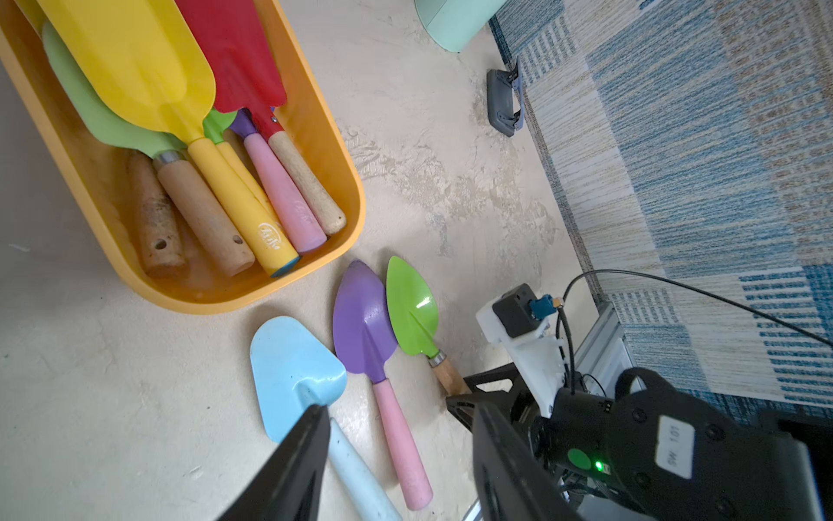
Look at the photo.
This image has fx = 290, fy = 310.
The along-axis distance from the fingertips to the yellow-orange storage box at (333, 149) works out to one hundred ninety-two millimetres.
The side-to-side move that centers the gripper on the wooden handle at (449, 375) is fifty millimetres right.
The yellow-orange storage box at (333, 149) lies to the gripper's left.
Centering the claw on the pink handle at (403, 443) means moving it one millimetre right and one hundred seventy-six millimetres down.
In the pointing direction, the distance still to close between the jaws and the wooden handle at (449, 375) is one hundred sixty-two millimetres.
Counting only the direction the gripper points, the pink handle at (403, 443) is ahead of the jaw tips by one hundred one millimetres.
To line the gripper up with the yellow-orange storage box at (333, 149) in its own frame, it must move fifty millimetres up.
